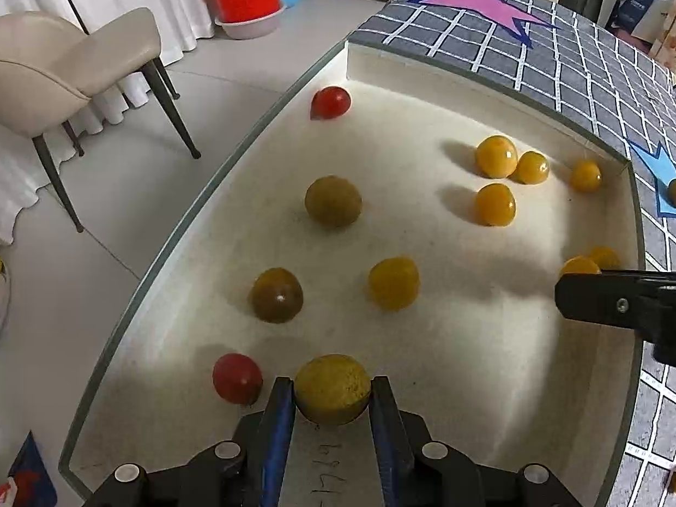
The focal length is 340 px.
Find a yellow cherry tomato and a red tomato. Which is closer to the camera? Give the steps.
Yellow cherry tomato: at (587, 174), depth ≈ 15.5 cm
Red tomato: at (236, 376), depth ≈ 12.1 cm
Compare the depths: 12.1 < 15.5
Closer to the camera: red tomato
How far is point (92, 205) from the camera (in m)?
0.86
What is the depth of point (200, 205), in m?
0.13
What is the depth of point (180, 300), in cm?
14.3
